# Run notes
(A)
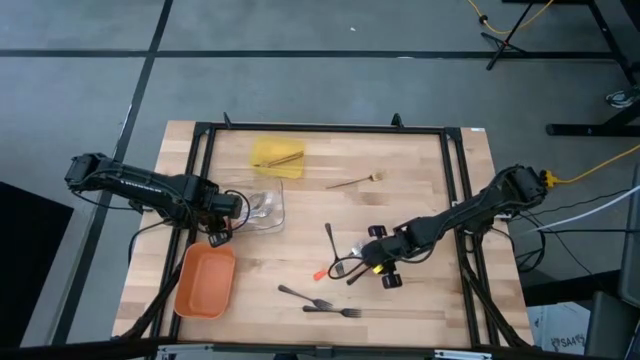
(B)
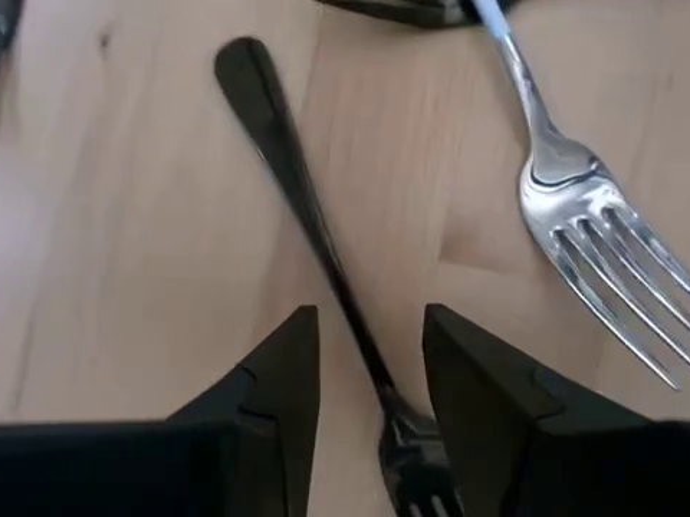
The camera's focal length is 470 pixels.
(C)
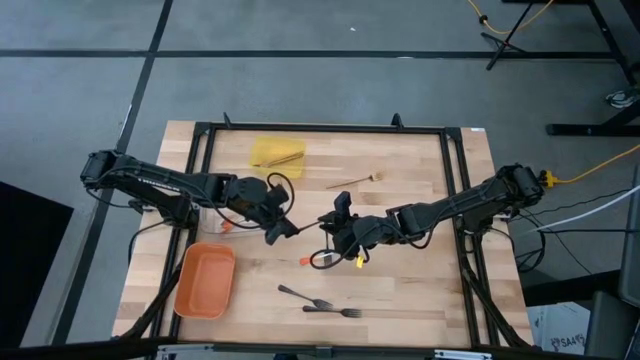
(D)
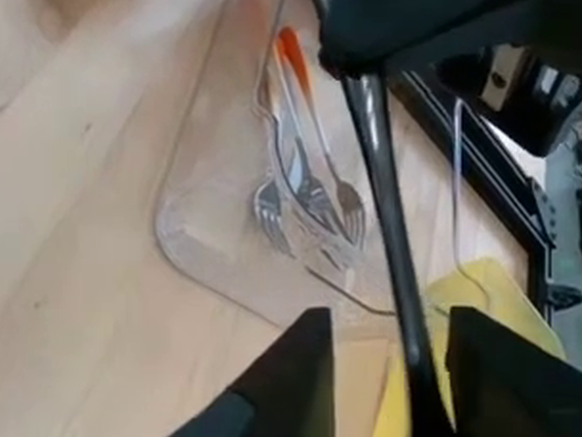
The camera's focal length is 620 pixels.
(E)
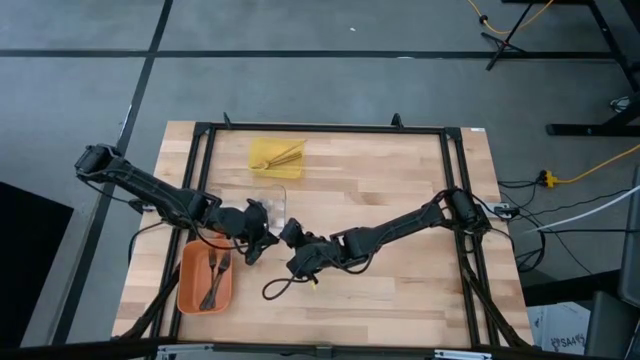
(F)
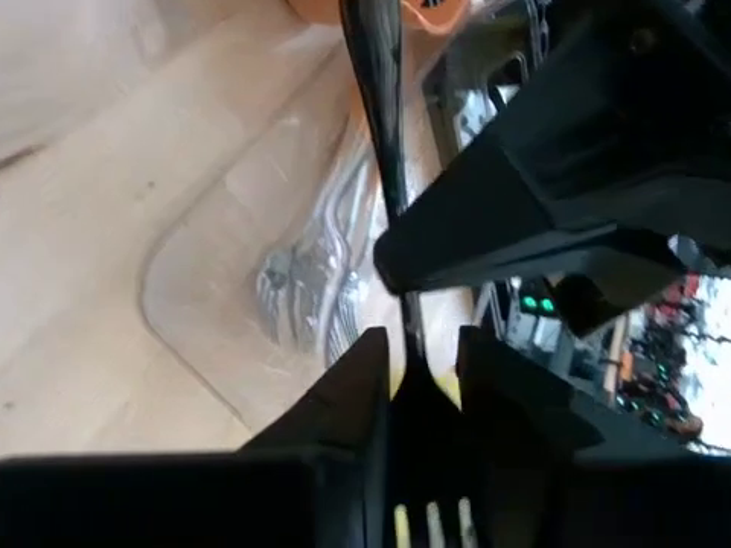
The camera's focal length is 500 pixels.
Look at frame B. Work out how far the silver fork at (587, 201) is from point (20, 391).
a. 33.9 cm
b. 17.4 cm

b. 17.4 cm

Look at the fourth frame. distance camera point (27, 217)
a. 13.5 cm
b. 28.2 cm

b. 28.2 cm

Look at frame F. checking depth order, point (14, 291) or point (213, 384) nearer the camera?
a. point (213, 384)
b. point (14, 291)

b. point (14, 291)

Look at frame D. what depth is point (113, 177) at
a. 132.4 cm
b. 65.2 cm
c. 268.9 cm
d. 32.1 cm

d. 32.1 cm

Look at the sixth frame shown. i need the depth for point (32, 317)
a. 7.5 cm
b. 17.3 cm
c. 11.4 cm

b. 17.3 cm

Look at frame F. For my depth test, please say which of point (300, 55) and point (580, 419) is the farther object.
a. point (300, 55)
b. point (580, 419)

a. point (300, 55)

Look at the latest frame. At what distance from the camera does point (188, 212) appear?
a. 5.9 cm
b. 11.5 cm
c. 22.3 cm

c. 22.3 cm

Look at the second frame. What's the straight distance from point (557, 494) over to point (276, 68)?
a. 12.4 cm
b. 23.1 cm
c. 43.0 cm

a. 12.4 cm

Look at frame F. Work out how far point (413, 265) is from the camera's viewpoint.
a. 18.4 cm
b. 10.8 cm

b. 10.8 cm

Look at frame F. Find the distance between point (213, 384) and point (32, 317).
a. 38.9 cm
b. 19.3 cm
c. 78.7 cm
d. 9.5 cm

d. 9.5 cm

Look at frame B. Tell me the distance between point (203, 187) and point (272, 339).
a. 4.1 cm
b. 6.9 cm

b. 6.9 cm

